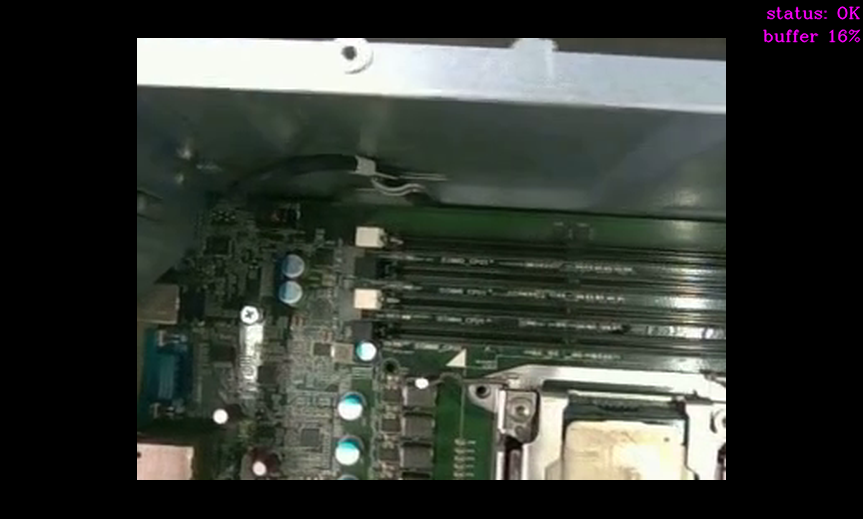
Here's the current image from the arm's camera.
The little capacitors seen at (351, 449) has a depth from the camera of 216 millimeters.
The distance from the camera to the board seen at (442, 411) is 225 millimeters.
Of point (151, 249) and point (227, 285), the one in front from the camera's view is point (151, 249).
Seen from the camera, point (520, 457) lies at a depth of 221 millimeters.
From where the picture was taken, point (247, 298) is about 227 millimeters away.
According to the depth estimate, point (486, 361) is 227 millimeters from the camera.
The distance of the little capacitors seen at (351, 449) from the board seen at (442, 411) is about 33 millimeters.
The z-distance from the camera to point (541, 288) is 229 millimeters.
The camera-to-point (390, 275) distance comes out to 223 millimeters.
